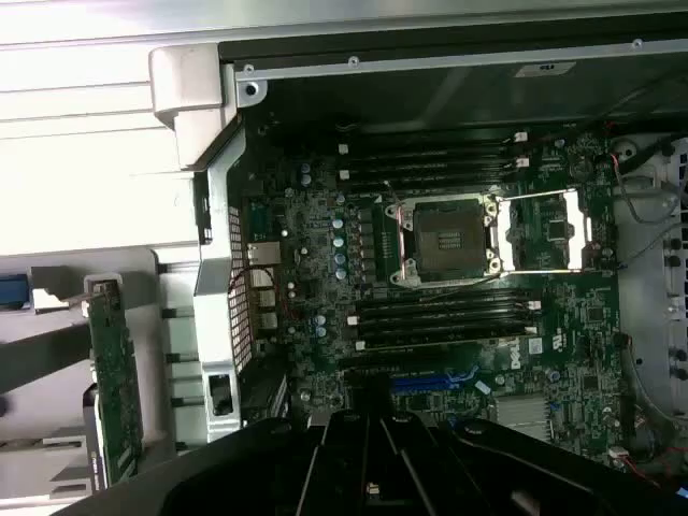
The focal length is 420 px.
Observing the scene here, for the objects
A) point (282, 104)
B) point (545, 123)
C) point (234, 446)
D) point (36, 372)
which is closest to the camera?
point (234, 446)

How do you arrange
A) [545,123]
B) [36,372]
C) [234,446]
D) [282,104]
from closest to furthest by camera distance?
[234,446] → [282,104] → [36,372] → [545,123]

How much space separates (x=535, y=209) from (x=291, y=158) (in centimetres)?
20.8

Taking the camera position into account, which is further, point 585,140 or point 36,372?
point 585,140

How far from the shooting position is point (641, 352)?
1.220 feet

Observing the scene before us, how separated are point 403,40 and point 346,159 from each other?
0.144 m

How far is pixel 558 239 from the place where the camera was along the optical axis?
35.4 cm

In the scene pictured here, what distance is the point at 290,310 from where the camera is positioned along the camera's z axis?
0.345 meters

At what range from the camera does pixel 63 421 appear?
0.365 m

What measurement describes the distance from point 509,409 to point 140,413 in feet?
1.012

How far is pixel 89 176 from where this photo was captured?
1.198 feet

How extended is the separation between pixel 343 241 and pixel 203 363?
0.171 m

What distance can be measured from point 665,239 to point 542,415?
18.8cm

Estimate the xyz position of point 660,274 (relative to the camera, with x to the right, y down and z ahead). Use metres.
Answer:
(0.280, 0.010, 0.369)

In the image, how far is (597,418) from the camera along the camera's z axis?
0.359 metres

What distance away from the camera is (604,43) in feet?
0.669

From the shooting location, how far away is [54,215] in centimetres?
36.6

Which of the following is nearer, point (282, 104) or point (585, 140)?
point (282, 104)

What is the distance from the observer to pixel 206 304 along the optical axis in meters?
0.201

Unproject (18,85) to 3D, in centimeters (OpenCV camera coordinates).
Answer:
(-28.0, -15.4, 36.2)

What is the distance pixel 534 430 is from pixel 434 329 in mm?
122

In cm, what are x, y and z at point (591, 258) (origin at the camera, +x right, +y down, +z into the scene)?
(20.9, -0.4, 35.3)

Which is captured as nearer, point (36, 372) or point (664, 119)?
point (36, 372)
